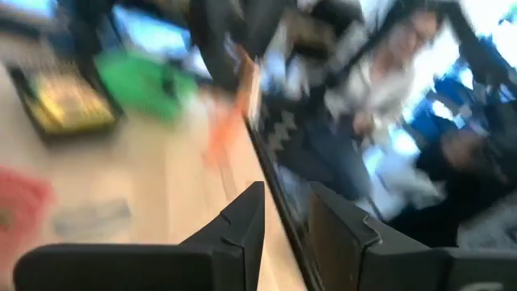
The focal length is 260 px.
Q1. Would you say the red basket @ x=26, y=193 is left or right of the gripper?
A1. left

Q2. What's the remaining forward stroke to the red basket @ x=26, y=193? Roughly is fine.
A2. approximately 5 in

